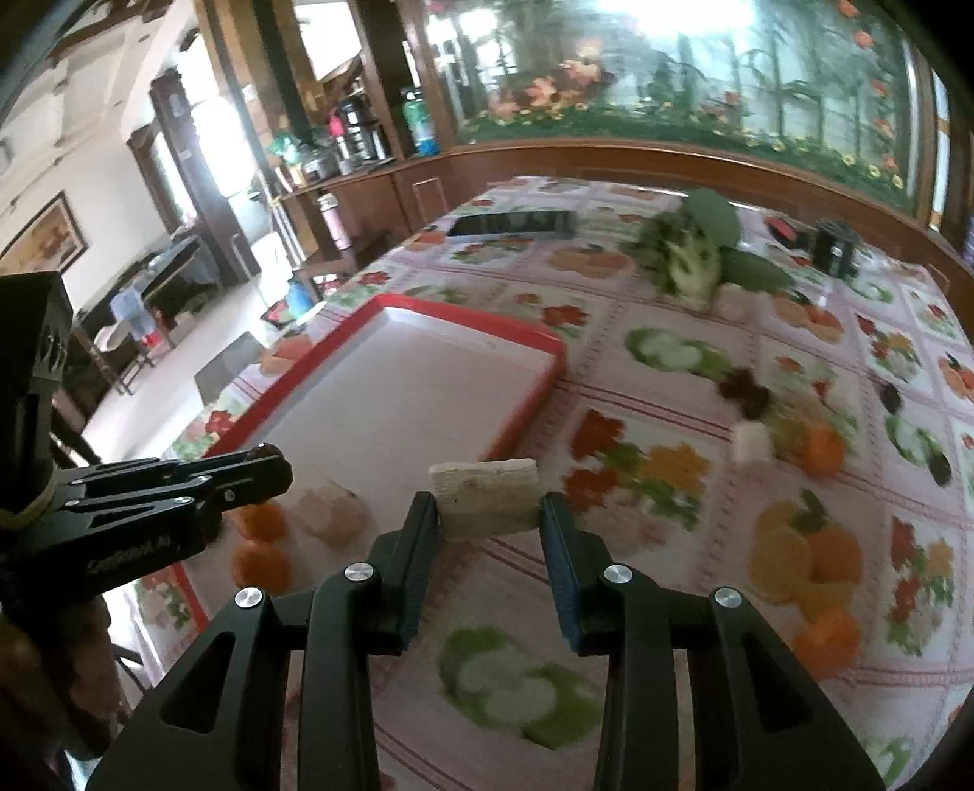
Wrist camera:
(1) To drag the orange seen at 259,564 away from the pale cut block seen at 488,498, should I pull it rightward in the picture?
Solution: no
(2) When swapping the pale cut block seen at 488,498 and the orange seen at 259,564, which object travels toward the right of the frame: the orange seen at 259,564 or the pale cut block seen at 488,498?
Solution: the orange
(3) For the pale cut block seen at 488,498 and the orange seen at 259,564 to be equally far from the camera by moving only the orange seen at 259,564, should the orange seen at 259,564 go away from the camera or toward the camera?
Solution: toward the camera
